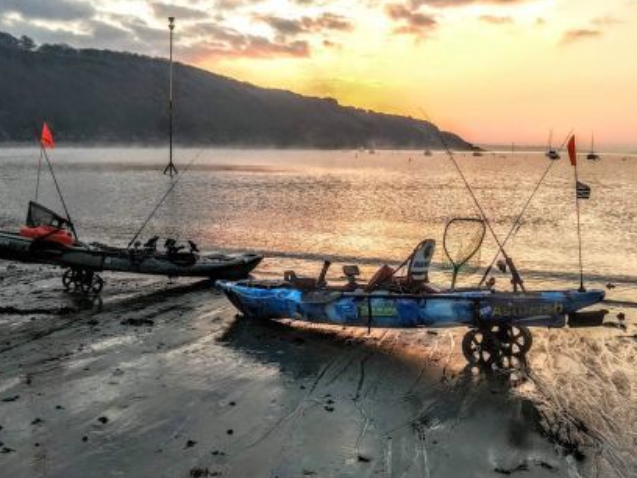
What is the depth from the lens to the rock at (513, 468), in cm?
732.2
